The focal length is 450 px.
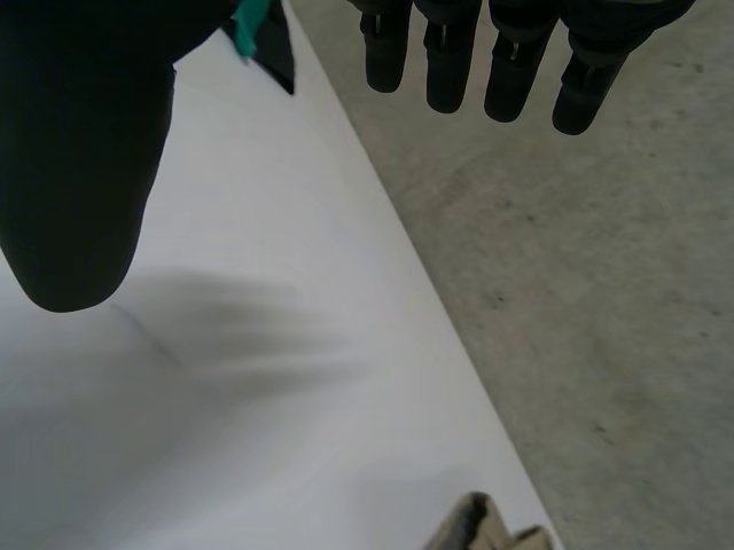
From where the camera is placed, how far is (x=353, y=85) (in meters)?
0.79

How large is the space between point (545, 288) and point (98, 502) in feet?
1.85

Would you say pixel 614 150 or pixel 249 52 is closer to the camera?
pixel 249 52

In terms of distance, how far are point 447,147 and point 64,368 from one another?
2.048 ft

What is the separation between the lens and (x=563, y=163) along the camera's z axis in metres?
0.61

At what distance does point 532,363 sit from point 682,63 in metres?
0.42

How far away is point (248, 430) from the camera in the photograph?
0.736 feet

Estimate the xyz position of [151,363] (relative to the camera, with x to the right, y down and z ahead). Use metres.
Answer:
(-0.093, 0.041, 0.199)

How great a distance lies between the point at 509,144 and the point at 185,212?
51.7 centimetres

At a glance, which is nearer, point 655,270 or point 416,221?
point 655,270

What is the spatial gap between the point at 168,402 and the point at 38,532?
6.5 centimetres

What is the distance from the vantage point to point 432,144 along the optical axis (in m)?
0.71

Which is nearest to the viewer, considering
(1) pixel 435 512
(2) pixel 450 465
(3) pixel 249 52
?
(1) pixel 435 512

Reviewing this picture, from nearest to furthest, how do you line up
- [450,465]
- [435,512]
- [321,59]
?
[435,512] → [450,465] → [321,59]

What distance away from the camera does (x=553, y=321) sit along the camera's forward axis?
59.5 cm

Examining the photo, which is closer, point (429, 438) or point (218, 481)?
point (218, 481)

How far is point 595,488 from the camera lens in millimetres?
549

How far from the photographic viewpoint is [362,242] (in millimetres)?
503

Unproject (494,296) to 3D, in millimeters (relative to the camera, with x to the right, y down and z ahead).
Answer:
(185, 35, 635)

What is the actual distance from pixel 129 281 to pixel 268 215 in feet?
0.51

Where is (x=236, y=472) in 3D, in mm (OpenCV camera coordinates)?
(-58, 92, 206)

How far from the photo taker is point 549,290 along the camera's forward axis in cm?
60.1

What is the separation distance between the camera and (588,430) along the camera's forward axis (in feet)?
1.84
